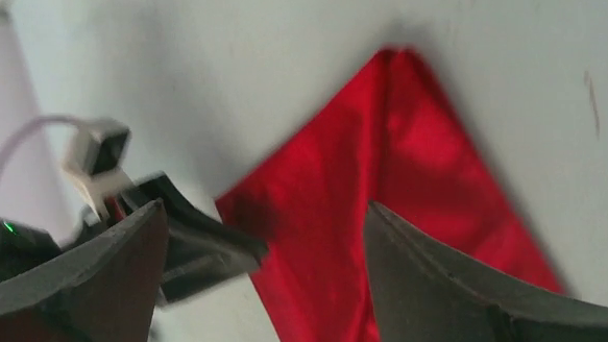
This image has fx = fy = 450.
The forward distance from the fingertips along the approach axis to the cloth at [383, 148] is 0.086 m.
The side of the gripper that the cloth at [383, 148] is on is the right.
